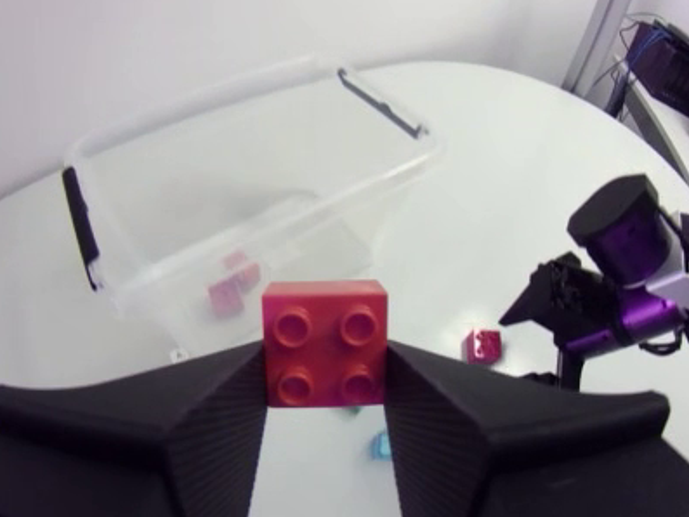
From the viewpoint of this photo, the red brick @ (327, 339) is 97 millimetres away.
Measured from the camera, the spot at pixel (198, 157) is 361 millimetres away.
From where the picture was taken, the spot at pixel (630, 353) is about 402 millimetres away.
The camera's distance to the spot at pixel (261, 209) comes out to 467 millimetres.
Of the spot at pixel (393, 408) and the spot at pixel (56, 349), the one farther from the camera is the spot at pixel (56, 349).
The 3D distance between the red brick @ (327, 339) and the spot at pixel (393, 408) comes to 24 millimetres.
Given the spot at pixel (254, 196) and the spot at pixel (341, 340), the farther one from the lens is the spot at pixel (254, 196).
The vector from the spot at pixel (261, 209) to the spot at pixel (56, 349) has a length of 296 millimetres.
